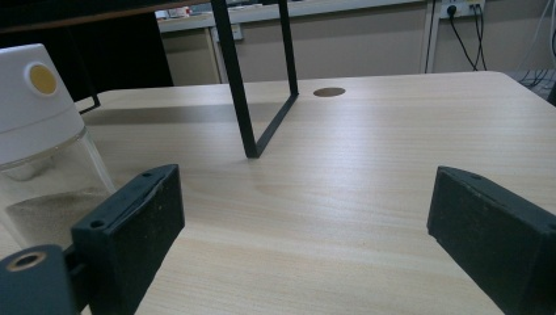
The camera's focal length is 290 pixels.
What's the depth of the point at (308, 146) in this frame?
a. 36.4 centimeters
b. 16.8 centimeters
a. 36.4 centimeters
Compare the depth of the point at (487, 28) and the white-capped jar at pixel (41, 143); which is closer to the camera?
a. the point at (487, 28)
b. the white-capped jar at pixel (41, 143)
b. the white-capped jar at pixel (41, 143)
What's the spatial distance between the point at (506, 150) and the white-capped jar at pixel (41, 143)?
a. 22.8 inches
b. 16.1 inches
b. 16.1 inches
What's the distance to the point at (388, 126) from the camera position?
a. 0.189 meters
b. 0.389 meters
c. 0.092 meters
b. 0.389 meters
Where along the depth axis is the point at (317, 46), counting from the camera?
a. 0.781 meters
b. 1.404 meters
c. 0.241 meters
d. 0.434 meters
b. 1.404 meters
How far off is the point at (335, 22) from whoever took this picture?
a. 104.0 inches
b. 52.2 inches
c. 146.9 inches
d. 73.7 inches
b. 52.2 inches
